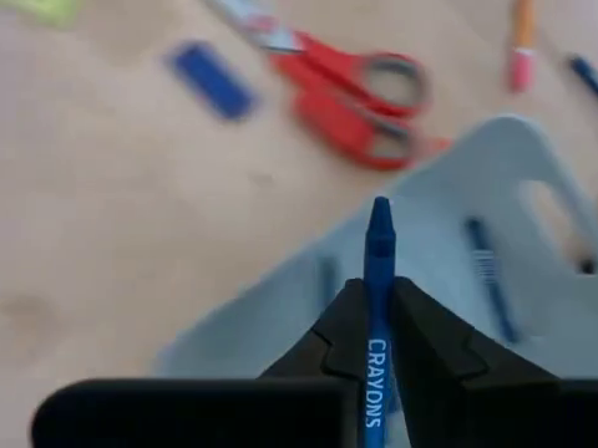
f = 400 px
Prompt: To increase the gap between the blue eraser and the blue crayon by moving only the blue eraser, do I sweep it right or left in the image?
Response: left

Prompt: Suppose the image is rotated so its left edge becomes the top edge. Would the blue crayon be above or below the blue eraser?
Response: below

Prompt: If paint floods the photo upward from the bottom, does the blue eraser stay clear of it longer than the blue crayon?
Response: yes

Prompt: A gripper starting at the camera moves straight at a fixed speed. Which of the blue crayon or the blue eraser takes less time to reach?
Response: the blue crayon

